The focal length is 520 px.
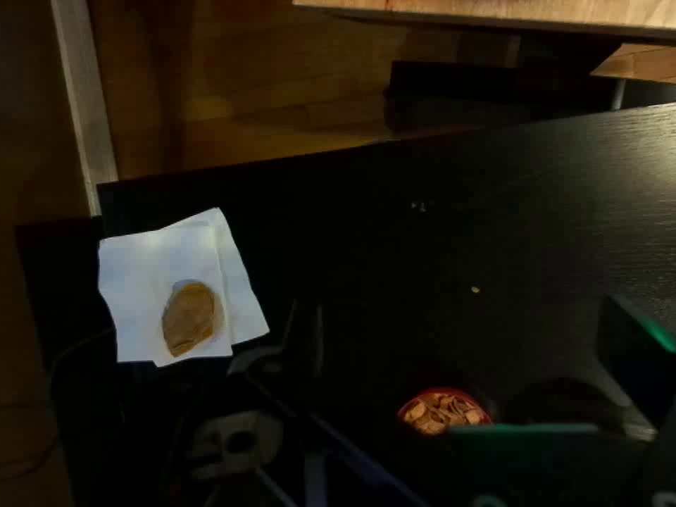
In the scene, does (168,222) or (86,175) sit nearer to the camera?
(168,222)

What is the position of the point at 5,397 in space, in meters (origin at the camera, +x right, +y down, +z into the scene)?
(-0.726, 0.316, 1.173)

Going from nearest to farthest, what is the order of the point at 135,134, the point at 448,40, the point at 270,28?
the point at 448,40, the point at 270,28, the point at 135,134

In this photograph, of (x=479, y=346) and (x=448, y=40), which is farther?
(x=448, y=40)

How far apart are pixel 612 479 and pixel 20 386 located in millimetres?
1386

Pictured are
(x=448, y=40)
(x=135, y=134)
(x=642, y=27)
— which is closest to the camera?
(x=642, y=27)

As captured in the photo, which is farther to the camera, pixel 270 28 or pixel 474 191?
pixel 270 28

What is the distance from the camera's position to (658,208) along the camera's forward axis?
51.2cm

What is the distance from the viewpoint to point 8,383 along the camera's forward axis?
3.871ft

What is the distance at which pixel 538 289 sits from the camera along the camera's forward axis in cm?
55.8

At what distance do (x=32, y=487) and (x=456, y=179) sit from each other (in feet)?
3.945

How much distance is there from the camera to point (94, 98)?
1583 mm

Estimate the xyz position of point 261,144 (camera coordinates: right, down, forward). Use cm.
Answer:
(-22.1, -31.7, 152.0)

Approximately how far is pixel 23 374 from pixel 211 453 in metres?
1.322

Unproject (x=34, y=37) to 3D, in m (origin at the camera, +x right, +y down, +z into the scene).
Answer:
(-0.785, -0.560, 1.387)

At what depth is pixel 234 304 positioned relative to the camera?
0.655m

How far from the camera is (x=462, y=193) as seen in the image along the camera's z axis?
22.19 inches

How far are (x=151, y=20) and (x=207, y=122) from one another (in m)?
0.342

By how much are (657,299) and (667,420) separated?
1.705ft

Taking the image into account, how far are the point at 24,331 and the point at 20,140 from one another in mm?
465

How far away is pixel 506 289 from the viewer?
1.859 feet

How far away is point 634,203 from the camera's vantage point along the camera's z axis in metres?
0.517

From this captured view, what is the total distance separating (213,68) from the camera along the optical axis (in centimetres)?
152.6
